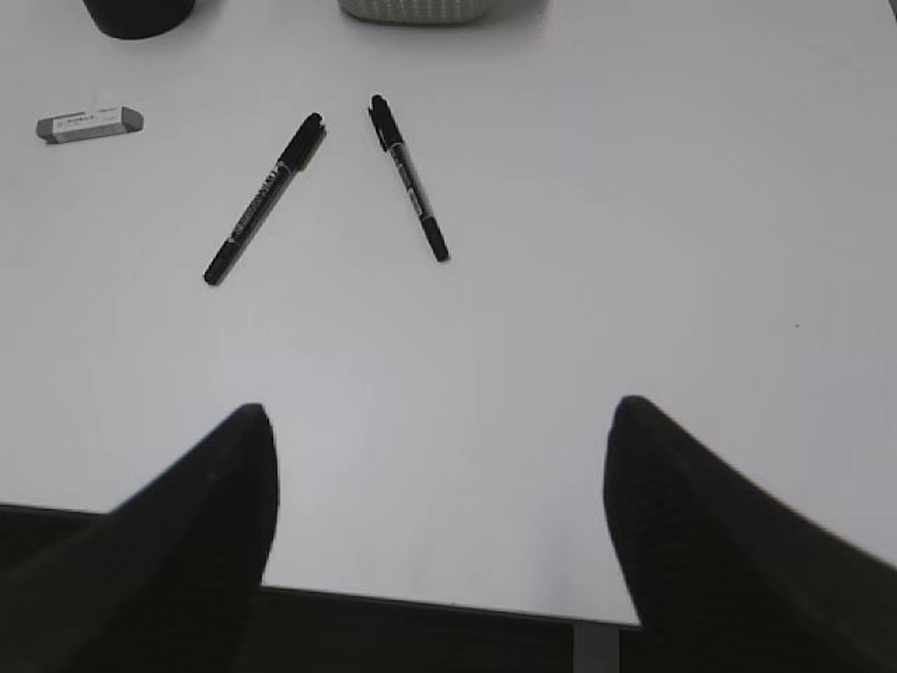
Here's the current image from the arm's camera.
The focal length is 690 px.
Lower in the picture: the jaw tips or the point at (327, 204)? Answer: The jaw tips are lower in the picture.
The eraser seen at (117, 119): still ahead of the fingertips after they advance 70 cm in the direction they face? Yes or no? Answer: No.
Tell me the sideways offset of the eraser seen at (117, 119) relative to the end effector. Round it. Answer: About 20 cm to the left.
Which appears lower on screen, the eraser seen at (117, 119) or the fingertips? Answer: In the photo, the fingertips appear lower than the eraser seen at (117, 119).
